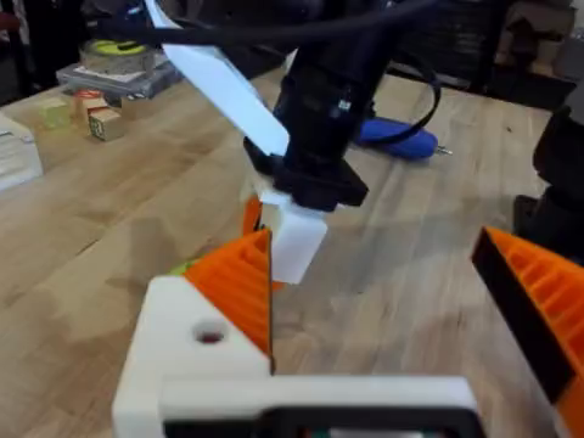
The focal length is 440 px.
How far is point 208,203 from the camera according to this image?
0.49 metres

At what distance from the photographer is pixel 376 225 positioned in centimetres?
49.6

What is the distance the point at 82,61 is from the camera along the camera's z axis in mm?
685

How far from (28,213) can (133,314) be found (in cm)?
18.2

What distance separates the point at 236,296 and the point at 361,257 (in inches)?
12.50

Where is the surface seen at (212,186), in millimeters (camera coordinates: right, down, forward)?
(-94, -38, 518)

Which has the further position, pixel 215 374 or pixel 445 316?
pixel 445 316

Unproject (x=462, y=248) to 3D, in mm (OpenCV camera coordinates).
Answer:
(181, 32, 481)

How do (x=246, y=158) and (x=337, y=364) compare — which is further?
(x=246, y=158)

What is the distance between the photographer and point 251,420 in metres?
0.10

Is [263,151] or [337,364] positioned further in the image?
[337,364]

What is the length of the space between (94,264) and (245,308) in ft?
0.99

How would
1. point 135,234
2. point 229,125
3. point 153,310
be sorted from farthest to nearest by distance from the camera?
point 229,125 > point 135,234 > point 153,310

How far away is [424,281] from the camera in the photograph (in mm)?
431

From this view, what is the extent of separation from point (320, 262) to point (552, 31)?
176.4 centimetres

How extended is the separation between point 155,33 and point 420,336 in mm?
304

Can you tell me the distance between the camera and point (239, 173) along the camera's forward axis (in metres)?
0.55

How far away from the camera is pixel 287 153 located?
27.7cm

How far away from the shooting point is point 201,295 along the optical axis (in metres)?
0.14

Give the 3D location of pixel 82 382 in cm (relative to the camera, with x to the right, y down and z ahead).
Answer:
(-14.5, 11.3, 29.9)

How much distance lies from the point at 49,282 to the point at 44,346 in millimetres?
67

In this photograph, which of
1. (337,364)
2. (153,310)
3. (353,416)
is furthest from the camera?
(337,364)

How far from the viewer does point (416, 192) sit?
563mm
